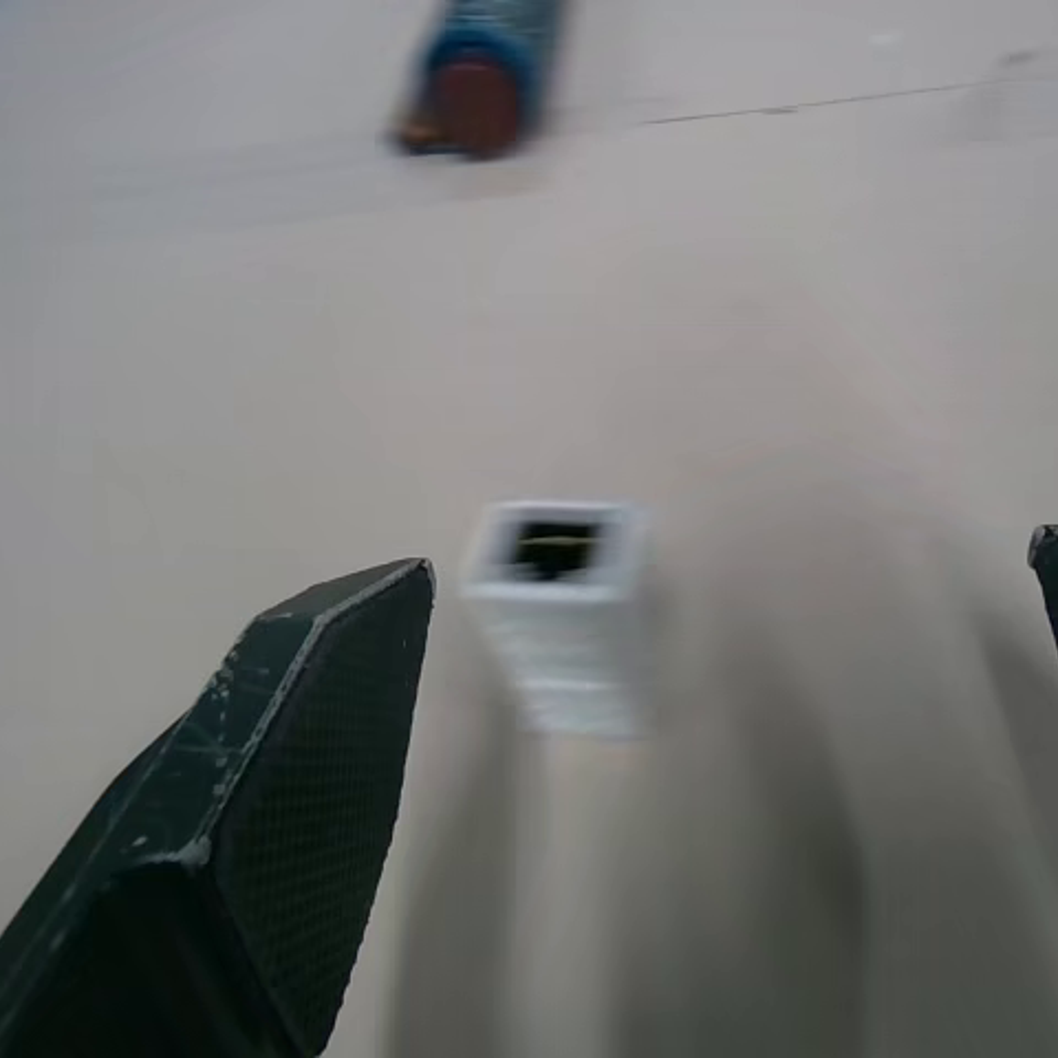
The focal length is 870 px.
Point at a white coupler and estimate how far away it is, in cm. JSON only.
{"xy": [558, 607], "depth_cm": 10.3}
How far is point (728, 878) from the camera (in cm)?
10.8
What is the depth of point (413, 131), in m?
0.259
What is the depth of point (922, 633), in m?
0.125
